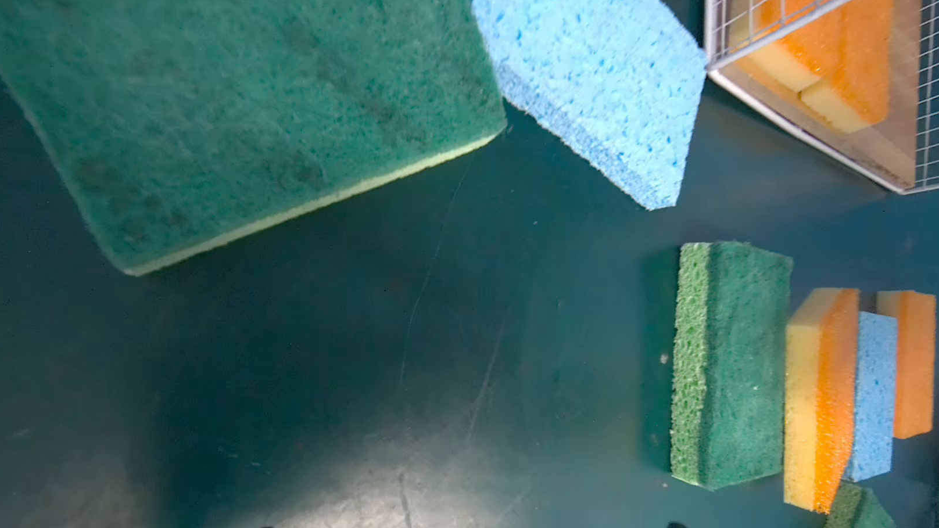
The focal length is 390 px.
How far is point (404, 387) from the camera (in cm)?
13.2
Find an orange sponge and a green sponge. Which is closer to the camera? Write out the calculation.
Orange sponge: pixel (905, 305), depth ≈ 31.4 cm
Green sponge: pixel (235, 77), depth ≈ 9.1 cm
Depths: 9.1 < 31.4
Closer to the camera: green sponge
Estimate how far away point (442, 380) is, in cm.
13.9
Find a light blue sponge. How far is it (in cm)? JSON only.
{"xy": [599, 63], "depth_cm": 15.2}
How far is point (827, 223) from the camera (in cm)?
27.7
